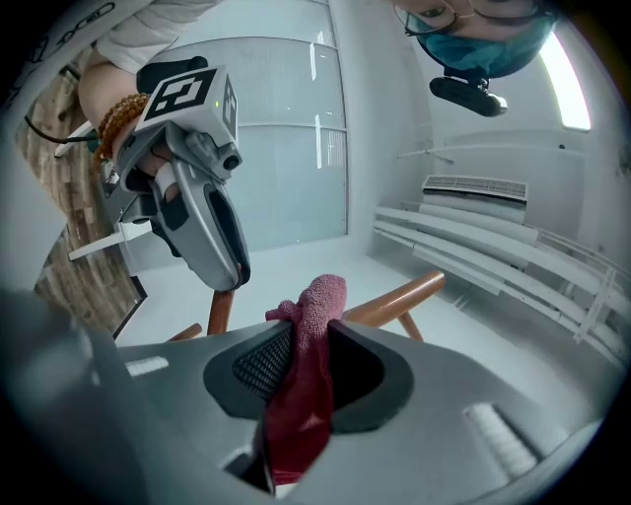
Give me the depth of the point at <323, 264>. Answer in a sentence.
Looking through the camera, the point at <323, 264> is about 158 cm away.
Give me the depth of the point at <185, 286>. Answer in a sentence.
Looking through the camera, the point at <185, 286> is about 115 cm away.
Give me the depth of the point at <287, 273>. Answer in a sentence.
Looking through the camera, the point at <287, 273> is about 143 cm away.
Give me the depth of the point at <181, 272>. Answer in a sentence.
Looking through the camera, the point at <181, 272> is about 112 cm away.
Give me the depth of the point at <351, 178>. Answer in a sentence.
Looking through the camera, the point at <351, 178> is about 139 cm away.
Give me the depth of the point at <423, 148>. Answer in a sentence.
Looking through the camera, the point at <423, 148> is about 148 cm away.
